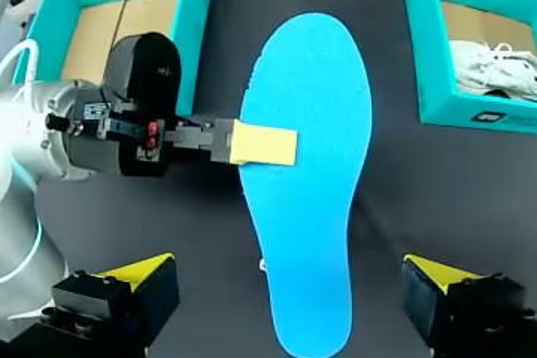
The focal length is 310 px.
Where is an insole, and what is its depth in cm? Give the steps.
Position in the image: (308, 88)
Edge pixels: (243, 186), (355, 186)
Span in the image = 355 − 243 = 112 px
Real span ≈ 7.3 cm
Depth = focal length × real span / span in the image = 310 × 7.3 / 112 = 20.2 cm
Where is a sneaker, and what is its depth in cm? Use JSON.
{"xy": [519, 73], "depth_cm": 44.3}
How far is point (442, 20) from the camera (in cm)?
42.7
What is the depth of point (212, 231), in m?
0.503
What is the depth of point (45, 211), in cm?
51.2
